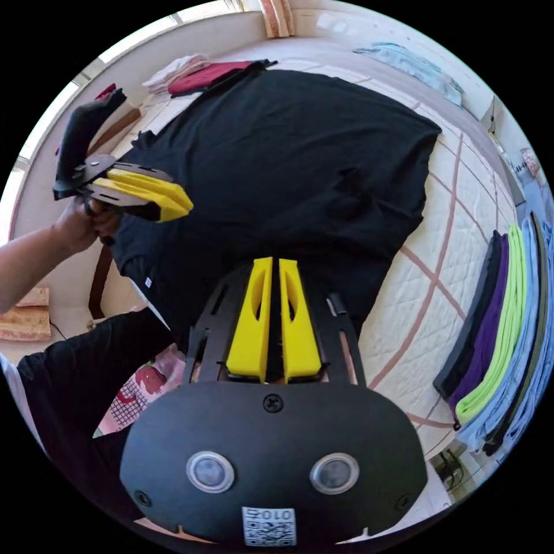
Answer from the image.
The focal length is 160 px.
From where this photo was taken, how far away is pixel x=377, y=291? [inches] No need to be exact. Depth: 6 in.
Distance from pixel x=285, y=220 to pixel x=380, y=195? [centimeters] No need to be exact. roughly 13 cm
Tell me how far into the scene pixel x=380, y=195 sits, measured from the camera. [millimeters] Somewhere near 164 mm.
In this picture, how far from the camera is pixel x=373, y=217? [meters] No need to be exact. About 0.16 m.
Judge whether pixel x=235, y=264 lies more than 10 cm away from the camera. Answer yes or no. yes
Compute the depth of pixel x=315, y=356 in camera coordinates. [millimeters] Depth: 65 mm.
